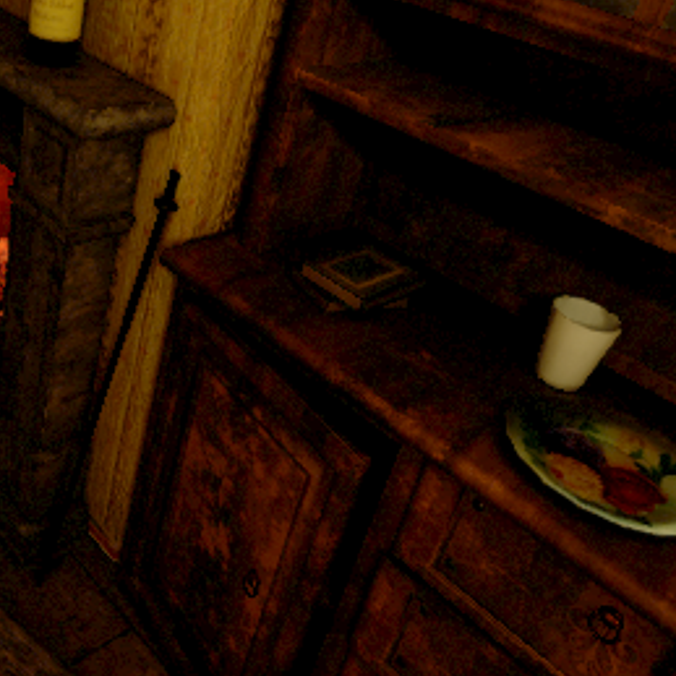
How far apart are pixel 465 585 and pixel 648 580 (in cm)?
30

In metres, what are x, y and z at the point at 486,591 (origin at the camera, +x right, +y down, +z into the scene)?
(0.21, 0.38, 1.45)

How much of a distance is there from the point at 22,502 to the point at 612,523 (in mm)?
1386

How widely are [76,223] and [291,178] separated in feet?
1.48

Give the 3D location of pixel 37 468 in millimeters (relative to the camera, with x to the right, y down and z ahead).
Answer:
(-735, 318, 1976)

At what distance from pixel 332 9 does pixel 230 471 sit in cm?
90

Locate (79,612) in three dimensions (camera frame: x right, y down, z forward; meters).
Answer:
(-0.64, 0.66, 2.03)

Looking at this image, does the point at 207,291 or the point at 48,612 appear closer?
the point at 207,291

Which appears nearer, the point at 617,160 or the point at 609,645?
the point at 609,645

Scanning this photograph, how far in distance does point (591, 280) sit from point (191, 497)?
90 cm

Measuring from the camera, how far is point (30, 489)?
2020mm

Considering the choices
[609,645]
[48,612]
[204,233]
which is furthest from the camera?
[48,612]

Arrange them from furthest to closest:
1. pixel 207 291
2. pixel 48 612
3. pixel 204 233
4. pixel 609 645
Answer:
pixel 48 612, pixel 204 233, pixel 207 291, pixel 609 645

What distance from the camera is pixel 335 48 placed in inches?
62.4

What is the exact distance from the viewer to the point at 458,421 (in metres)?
1.44

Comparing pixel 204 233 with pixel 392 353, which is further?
pixel 204 233

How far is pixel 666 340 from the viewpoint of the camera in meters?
1.66

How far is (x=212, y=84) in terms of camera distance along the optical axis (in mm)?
1518

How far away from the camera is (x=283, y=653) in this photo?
1626 millimetres

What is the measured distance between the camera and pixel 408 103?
1.49 metres

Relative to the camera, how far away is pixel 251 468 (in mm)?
1621

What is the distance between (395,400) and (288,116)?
1.87 ft

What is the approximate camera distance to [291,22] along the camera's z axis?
59.5 inches
